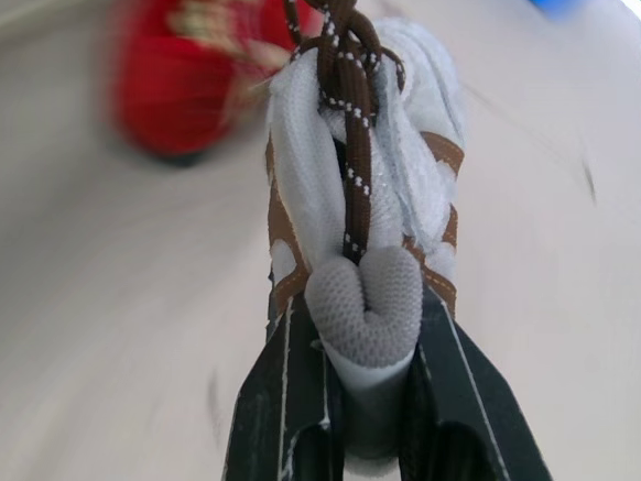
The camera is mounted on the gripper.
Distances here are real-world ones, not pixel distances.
spatial distance pixel (337, 33) to pixel (86, 410): 14.4cm.
pixel (394, 308) observed depth: 6.4cm.
range to pixel (315, 164): 8.1cm.
pixel (394, 308)–pixel (315, 164) distance: 3.2cm.
farther from camera (pixel (94, 381) vs pixel (337, 33)): Pixel (94, 381).
pixel (377, 310) z-depth: 6.4cm.
line length pixel (332, 64) to pixel (377, 310): 5.0cm.
sensor-to-pixel (86, 410) distance: 14.6cm.
